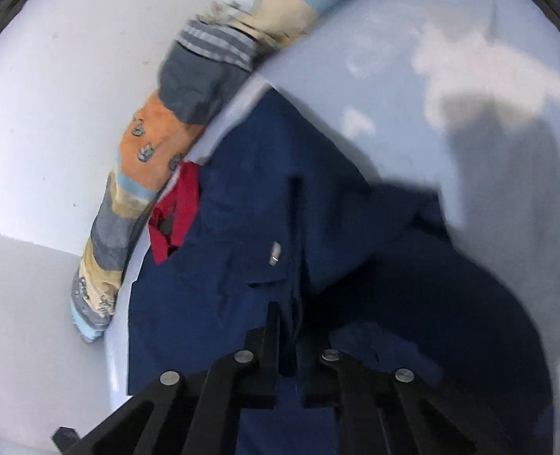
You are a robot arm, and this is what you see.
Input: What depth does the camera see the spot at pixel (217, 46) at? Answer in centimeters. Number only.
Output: 25.0
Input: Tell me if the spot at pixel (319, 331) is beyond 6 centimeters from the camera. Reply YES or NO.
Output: YES
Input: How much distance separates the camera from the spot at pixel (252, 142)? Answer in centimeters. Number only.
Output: 21.6
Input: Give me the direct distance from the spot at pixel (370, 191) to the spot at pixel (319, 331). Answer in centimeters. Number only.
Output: 7.5
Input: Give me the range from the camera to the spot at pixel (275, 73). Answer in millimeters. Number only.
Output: 262
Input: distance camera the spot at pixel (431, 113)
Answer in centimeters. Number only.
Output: 10.8
